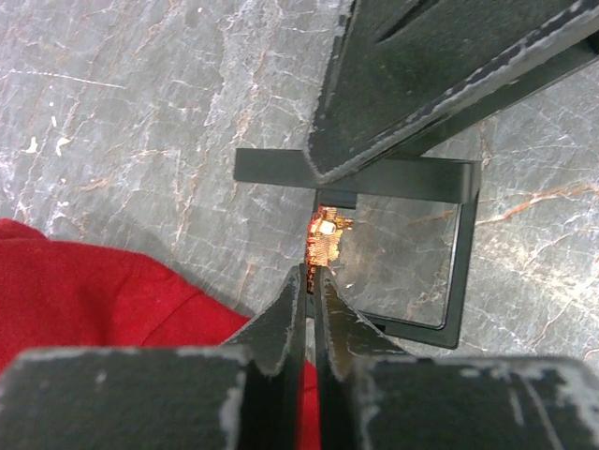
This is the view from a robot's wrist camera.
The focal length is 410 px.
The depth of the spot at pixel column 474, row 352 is 17.7 centimetres.
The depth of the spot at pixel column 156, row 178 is 24.1 centimetres.
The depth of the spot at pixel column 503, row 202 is 18.3 centimetres.
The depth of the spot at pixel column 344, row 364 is 6.8 centimetres.
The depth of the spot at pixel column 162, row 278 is 21.3 centimetres.
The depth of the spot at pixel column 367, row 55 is 9.5 centimetres.
